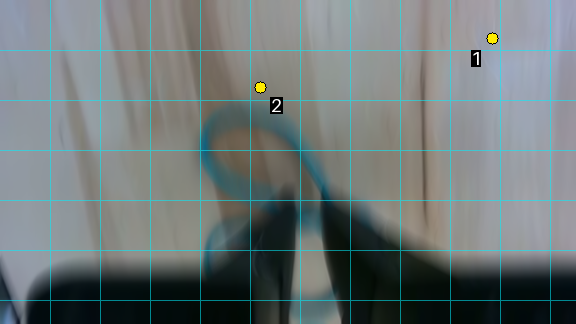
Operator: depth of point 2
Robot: ~108 mm.
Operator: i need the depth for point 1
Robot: ~103 mm.
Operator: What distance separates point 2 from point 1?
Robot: ~85 mm.
